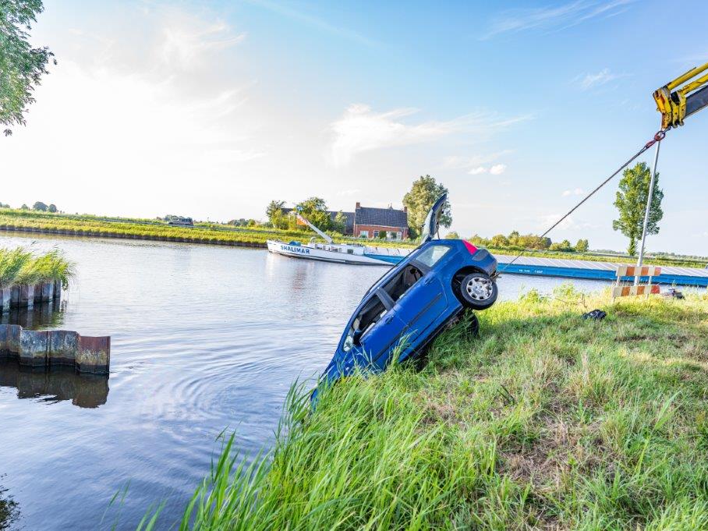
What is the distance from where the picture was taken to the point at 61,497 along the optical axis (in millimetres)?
4512

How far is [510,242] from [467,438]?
5993 centimetres

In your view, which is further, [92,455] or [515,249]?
[515,249]

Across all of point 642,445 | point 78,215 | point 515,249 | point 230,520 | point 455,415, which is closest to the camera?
point 230,520

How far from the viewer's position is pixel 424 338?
6516mm

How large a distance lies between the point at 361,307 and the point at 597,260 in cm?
5411

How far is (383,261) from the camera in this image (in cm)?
4447

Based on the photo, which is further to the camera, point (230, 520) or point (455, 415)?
point (455, 415)

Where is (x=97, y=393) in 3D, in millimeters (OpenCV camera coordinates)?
(-3904, 1952, 7291)

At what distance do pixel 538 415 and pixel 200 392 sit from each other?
520cm

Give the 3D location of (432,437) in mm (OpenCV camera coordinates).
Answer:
(652, 1421, 3871)

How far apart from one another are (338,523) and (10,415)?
5.74 meters

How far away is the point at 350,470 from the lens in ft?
11.9

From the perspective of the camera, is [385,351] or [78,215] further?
[78,215]

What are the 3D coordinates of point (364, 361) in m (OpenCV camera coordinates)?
(0.15, 1.30, 6.37)

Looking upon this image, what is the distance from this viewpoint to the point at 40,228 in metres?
50.2

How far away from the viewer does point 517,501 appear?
3171 millimetres

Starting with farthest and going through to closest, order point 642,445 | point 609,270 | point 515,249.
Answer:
1. point 515,249
2. point 609,270
3. point 642,445

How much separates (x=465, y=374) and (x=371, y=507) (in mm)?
2926

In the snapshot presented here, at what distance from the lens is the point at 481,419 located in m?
4.22

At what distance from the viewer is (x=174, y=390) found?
746 cm

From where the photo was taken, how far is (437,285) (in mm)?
6674

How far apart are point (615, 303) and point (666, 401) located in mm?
7489
